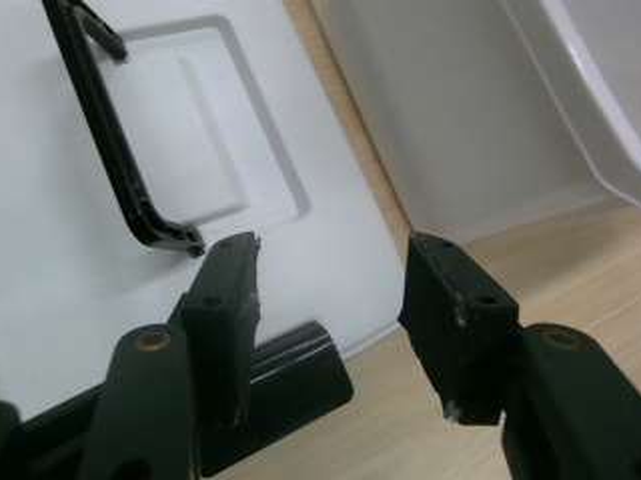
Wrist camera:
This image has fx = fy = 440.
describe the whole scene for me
Two black gripper jaws reach in from the bottom of the frame, held apart with nothing between them. On the left is a flat white panel with a black bar handle and a glossy black piece near its lower edge. A white open container is at the upper right, and light wood grain shows beneath.
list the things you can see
Black gripper jaws, a flat white panel with a black handle, a glossy black curved piece, a white open container and a light wood surface.
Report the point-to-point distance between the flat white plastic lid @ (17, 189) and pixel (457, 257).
About 162 mm
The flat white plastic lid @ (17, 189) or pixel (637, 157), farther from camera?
The flat white plastic lid @ (17, 189)
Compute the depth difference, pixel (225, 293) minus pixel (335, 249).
About -120 mm
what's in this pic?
A wrist camera view of a black two-jaw gripper over a white panel with a black handle, next to a white open container on a light wood surface.
